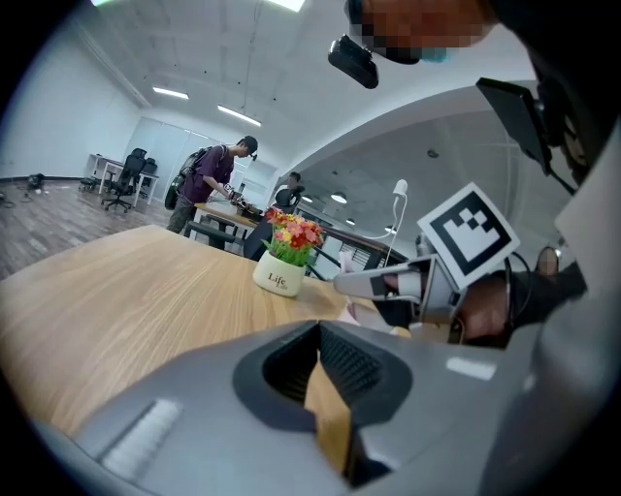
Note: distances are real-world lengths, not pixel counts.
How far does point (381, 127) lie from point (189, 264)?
5.734ft

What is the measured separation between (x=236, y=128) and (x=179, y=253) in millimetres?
5027

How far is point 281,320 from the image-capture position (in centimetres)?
24.6

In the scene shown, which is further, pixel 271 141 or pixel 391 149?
pixel 271 141

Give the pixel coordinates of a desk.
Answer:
(218, 207)

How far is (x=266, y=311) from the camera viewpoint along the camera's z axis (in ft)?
0.820

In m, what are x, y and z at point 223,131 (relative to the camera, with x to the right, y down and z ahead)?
(-2.575, -3.375, 3.163)

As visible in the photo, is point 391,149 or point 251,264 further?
point 391,149

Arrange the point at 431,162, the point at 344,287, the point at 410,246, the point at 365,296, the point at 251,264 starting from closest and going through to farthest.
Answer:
the point at 365,296
the point at 344,287
the point at 251,264
the point at 431,162
the point at 410,246

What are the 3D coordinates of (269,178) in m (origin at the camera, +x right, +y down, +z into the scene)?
(-1.446, -2.292, 4.461)

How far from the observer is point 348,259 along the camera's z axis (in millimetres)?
210

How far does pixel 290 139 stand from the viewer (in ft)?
13.556

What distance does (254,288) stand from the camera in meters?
0.306

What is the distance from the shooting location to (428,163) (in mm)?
2459

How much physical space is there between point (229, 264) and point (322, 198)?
638.0cm

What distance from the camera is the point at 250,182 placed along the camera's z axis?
4313 mm

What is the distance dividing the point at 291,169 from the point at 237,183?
1.815m

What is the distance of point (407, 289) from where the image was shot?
0.413 ft
